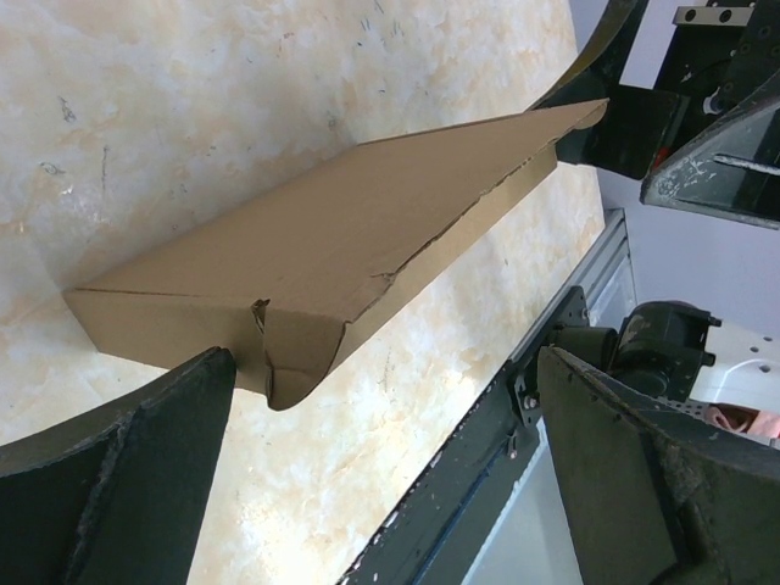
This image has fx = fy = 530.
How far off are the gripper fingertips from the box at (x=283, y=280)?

36mm

